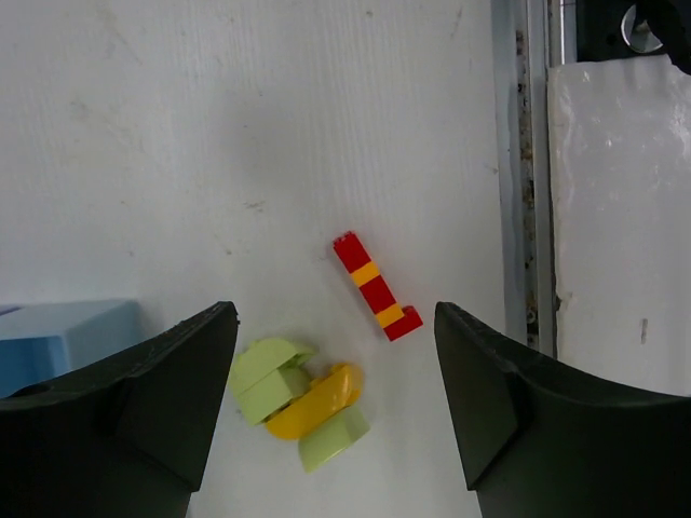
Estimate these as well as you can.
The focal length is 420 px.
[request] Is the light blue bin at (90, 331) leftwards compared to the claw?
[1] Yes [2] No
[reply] [1] Yes
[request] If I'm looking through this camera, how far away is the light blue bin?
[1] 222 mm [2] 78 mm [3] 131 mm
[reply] [1] 222 mm
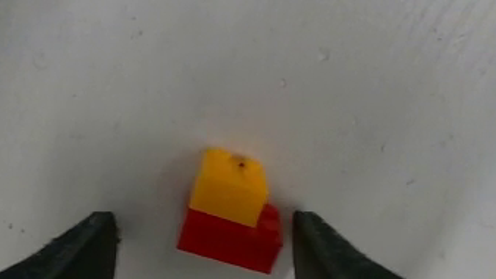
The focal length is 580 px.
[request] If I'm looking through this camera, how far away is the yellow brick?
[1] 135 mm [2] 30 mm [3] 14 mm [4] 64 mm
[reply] [1] 135 mm
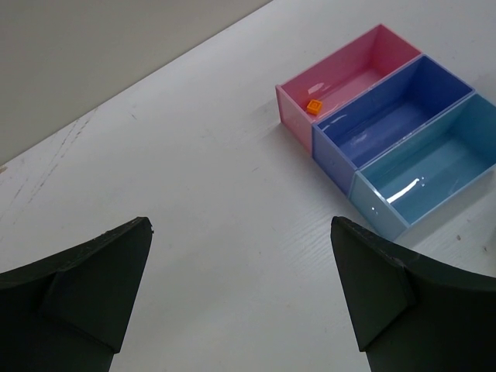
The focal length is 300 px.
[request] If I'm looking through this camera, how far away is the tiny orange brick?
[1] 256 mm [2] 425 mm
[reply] [2] 425 mm
